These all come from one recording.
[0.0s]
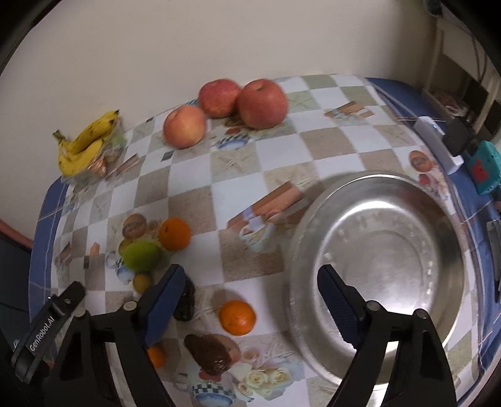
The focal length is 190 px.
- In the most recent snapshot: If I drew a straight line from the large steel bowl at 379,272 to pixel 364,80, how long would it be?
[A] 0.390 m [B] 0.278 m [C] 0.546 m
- A
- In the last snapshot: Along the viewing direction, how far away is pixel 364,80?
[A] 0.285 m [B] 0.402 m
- A
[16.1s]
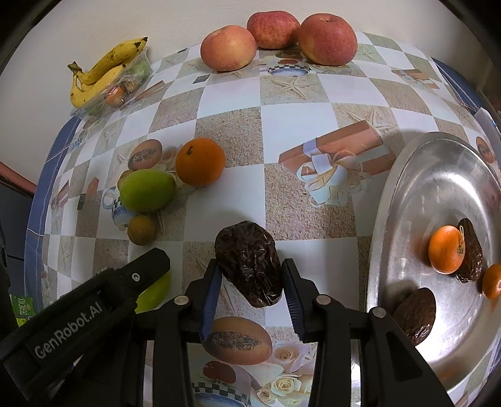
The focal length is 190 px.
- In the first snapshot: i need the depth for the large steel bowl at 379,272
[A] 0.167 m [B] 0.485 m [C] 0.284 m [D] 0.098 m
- A
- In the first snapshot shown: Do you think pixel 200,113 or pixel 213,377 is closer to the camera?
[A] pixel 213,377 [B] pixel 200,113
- A
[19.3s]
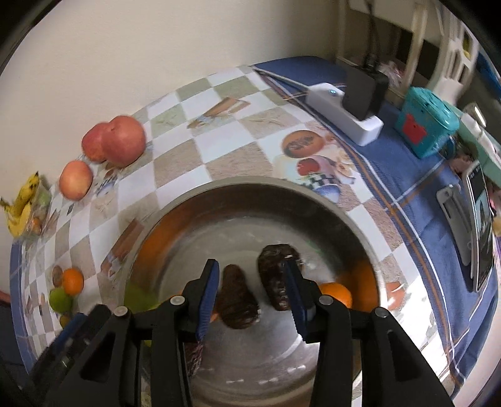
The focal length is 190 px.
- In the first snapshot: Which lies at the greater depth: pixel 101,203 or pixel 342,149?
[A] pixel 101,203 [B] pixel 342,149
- A
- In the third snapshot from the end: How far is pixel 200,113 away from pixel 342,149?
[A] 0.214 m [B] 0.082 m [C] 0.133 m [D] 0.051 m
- A
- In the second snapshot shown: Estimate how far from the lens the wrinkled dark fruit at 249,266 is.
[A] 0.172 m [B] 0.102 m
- B
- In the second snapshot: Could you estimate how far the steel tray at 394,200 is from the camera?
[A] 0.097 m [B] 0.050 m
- A
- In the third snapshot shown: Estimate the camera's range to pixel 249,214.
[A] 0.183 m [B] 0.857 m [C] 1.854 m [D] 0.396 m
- A
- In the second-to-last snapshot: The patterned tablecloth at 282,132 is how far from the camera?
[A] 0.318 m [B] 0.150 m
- B
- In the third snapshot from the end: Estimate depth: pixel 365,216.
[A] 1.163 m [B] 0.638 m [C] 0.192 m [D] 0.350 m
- C
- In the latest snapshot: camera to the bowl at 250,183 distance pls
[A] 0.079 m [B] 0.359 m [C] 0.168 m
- C
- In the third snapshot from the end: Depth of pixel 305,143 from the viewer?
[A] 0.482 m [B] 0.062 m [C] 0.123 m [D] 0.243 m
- D
